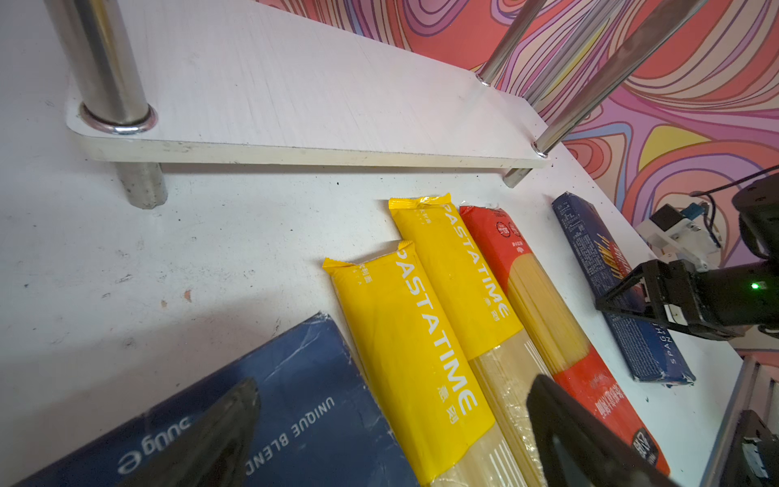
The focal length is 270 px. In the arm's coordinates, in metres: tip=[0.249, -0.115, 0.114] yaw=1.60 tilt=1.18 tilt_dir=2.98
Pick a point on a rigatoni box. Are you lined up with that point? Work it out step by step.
Rigatoni box: pixel (295, 401)
Going straight down, the gripper lands at: (356, 412)
Error right in the picture ≈ -0.026 m
Error up in the picture ≈ 0.003 m
Picture right, in the arm's axes = (cos(yaw), sin(yaw)) = (cos(1.60), sin(1.60)) = (-0.029, 1.000)
Picture up, in the arm's axes = (-sin(yaw), cos(yaw)) = (-1.000, -0.029)
Move = error right × picture right + error up × picture up = -0.026 × (-0.029, 1.000) + 0.003 × (-1.000, -0.029) = (-0.002, -0.026) m
New position = tip + move = (0.249, -0.115) + (-0.002, -0.026) = (0.247, -0.141) m
Distance to move = √((-0.002)² + (-0.026)²) = 0.026 m
Lined up (within 0.02 m)? 0.026 ≥ 0.02, so no
